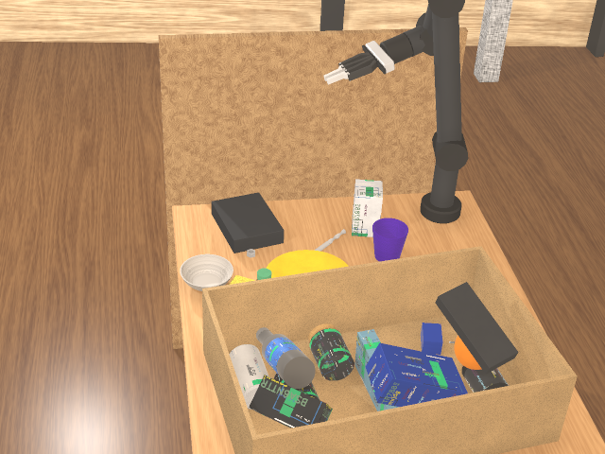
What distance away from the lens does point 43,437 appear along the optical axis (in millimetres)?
2680

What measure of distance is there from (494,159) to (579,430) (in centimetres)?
226.1

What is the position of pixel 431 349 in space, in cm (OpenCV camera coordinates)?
(26.7, 25.4, 200.0)

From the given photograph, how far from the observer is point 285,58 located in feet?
8.108

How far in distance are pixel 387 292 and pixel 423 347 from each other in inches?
5.38

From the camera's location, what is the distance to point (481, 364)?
1.798m

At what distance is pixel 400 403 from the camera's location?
1737 millimetres

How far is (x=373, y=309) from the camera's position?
6.706 ft

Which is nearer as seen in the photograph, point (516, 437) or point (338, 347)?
point (516, 437)

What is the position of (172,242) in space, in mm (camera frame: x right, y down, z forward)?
(-371, 44, 2754)

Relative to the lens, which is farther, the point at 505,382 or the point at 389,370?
the point at 505,382

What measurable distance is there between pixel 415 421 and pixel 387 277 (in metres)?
0.403

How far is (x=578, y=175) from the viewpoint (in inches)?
154.49

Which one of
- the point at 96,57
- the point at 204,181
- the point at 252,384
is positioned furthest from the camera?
the point at 96,57

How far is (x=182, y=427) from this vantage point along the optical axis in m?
2.731

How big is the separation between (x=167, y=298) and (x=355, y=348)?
51.18 inches

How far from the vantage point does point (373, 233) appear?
2.222 m
